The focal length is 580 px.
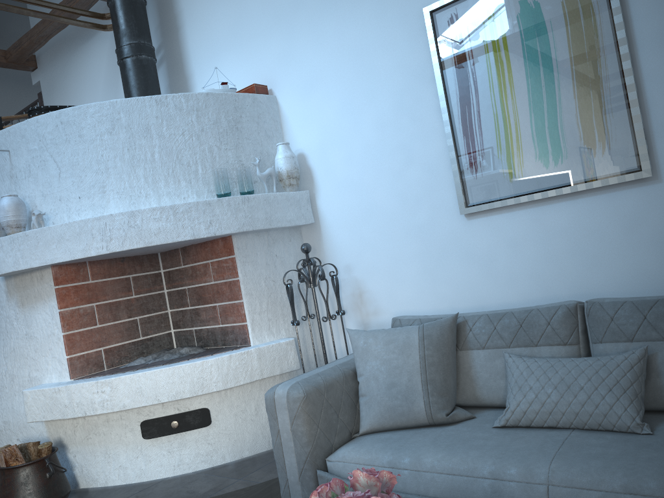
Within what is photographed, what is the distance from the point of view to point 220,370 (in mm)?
3432

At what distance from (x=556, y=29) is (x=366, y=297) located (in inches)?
73.9

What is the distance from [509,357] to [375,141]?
1695 millimetres

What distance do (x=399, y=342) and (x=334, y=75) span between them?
1943 mm

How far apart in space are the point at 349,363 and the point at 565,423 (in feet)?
3.33

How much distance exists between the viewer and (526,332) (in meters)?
2.42

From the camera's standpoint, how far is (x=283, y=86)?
3990 millimetres

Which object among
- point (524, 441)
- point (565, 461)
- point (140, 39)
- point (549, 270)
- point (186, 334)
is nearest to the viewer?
point (565, 461)

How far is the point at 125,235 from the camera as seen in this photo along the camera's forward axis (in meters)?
3.35

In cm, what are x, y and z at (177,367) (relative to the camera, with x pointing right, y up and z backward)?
(-91, -70, -337)

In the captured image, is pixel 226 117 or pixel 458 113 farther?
pixel 226 117

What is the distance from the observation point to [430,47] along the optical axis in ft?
10.6

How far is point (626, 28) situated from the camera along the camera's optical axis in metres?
2.66

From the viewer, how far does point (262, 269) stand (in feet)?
12.3

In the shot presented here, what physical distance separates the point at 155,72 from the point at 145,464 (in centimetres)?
279

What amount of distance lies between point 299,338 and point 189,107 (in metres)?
1.66

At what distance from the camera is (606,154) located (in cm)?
274

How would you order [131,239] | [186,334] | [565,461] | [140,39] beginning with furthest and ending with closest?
[140,39] → [186,334] → [131,239] → [565,461]

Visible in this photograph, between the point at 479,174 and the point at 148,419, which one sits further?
the point at 148,419

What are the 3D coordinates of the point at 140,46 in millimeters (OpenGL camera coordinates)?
(-1425, 1507, -4277)

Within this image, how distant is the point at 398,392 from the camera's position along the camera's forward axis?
2.45m

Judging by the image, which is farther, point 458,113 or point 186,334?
point 186,334

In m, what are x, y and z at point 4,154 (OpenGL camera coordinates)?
(-2.11, 0.61, -3.71)
